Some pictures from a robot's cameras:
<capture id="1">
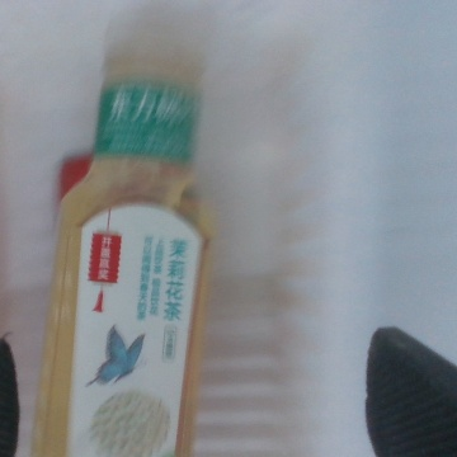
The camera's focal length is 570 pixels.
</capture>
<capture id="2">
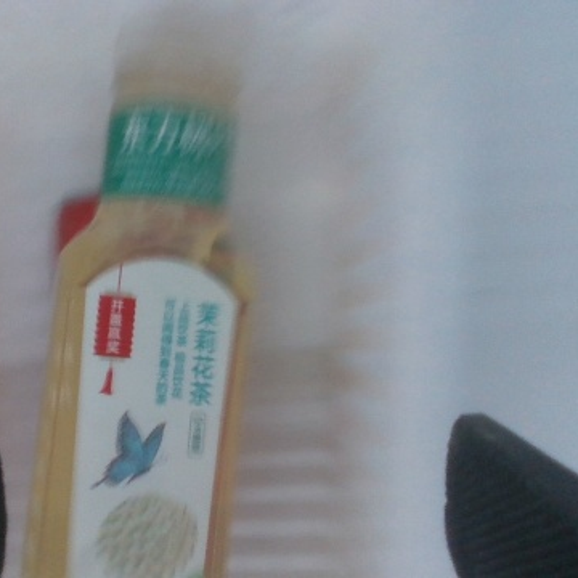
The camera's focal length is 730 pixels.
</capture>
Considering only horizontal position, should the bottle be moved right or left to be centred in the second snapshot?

Right

